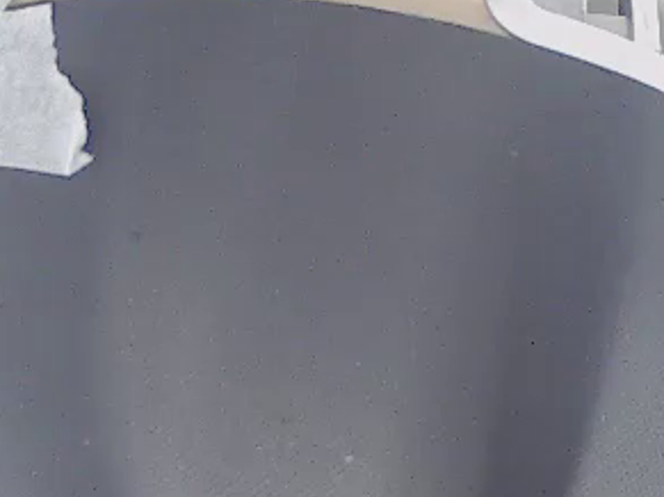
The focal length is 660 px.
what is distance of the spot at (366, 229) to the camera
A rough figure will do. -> 0.08 m.
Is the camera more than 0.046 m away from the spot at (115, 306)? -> Yes.
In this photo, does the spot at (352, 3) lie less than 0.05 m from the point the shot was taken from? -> No.
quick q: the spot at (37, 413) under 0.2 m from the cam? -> Yes.
